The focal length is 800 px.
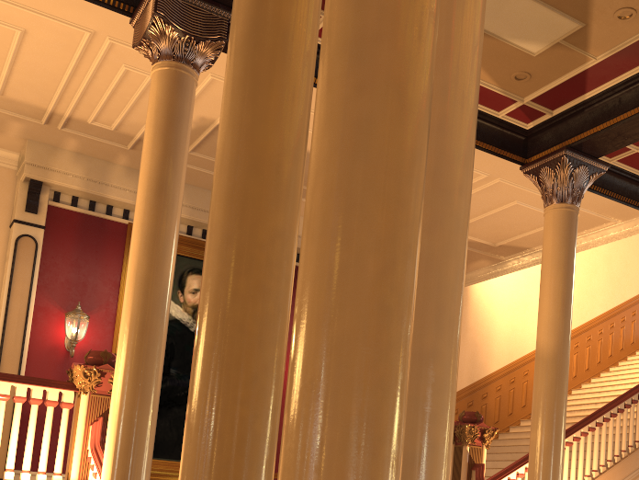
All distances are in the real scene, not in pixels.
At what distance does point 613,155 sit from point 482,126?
170 centimetres

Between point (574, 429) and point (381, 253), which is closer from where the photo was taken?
point (381, 253)

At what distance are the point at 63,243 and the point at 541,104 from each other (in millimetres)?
6226

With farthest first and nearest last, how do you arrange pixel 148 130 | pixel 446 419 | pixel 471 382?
pixel 471 382, pixel 148 130, pixel 446 419

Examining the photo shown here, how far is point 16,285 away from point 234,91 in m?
7.95

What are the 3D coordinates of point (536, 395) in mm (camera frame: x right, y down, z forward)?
(2239, 1560, 7968)

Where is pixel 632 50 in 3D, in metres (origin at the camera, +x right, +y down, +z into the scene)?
(2.69, -1.61, 7.35)

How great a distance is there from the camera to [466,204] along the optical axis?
11.7 ft

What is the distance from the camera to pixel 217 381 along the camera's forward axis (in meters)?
2.84

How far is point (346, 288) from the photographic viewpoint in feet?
7.18

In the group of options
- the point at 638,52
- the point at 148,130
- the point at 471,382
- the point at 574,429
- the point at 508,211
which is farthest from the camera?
the point at 471,382

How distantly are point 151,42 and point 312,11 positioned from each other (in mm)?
3621

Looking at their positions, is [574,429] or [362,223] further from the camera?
[574,429]

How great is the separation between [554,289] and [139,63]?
479cm

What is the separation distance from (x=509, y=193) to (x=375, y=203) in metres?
8.81

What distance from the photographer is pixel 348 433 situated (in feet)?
6.76

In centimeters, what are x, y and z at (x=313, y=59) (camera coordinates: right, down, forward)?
(-3, -69, 337)

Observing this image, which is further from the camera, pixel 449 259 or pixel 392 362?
pixel 449 259

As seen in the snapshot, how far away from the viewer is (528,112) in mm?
8521

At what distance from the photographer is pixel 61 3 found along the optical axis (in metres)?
7.77

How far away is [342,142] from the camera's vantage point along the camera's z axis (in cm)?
234

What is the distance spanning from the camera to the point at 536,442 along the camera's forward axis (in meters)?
7.78

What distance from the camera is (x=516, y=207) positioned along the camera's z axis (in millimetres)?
11160
